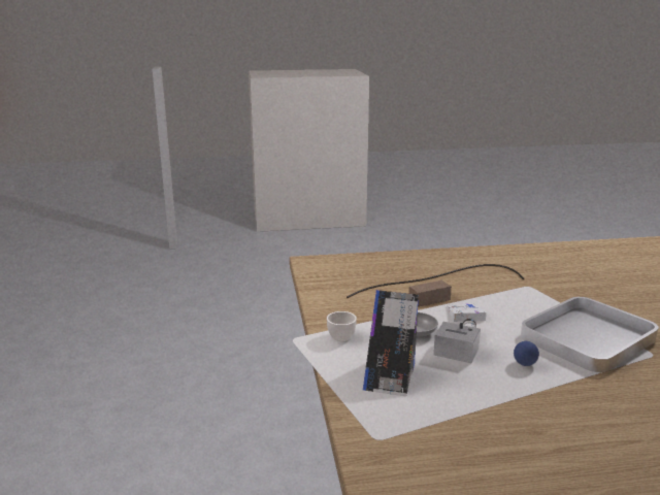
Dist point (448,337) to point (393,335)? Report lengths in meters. 0.12 m
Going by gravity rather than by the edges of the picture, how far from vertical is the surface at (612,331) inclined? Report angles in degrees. 90°
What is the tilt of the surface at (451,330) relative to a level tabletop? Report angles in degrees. 1°
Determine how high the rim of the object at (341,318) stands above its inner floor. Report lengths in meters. 0.04 m
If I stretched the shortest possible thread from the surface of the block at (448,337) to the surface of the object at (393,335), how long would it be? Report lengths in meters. 0.05 m
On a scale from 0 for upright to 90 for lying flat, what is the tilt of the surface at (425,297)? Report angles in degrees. 1°
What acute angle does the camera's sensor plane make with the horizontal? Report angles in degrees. 69°
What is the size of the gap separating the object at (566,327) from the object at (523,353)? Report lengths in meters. 0.05 m
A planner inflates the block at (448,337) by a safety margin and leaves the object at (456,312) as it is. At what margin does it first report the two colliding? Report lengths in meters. 0.09 m
